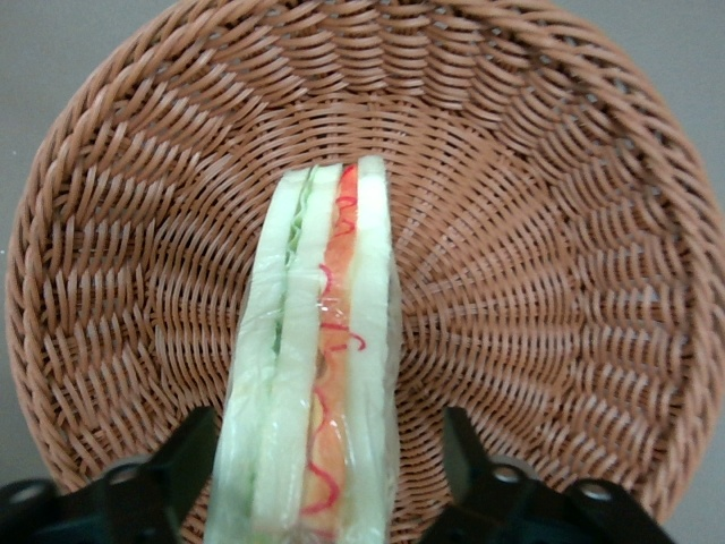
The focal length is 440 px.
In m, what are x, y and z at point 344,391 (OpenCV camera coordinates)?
(-0.006, 0.033, 0.128)

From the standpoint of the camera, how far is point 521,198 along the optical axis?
0.679ft

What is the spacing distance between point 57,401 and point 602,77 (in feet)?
0.852

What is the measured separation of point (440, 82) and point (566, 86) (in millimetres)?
51

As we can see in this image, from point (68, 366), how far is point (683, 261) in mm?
263

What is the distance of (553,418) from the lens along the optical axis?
22.1 centimetres

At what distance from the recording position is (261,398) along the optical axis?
0.129 meters

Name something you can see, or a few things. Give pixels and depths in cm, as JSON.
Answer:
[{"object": "basket", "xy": [544, 227], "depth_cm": 20.7}, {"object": "sandwich", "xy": [323, 375], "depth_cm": 13.0}]

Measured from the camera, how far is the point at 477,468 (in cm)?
11.3

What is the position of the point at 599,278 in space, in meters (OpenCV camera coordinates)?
(0.109, 0.000, 0.203)

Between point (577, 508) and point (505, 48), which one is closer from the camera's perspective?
point (577, 508)

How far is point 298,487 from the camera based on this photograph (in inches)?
4.51

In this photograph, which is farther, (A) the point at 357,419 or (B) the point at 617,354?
(B) the point at 617,354

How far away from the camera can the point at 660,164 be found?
16.0 centimetres

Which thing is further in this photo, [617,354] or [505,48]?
[617,354]

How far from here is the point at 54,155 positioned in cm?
17.3

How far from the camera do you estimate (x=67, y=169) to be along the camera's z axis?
17.4 cm

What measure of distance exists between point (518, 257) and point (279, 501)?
15.1 cm
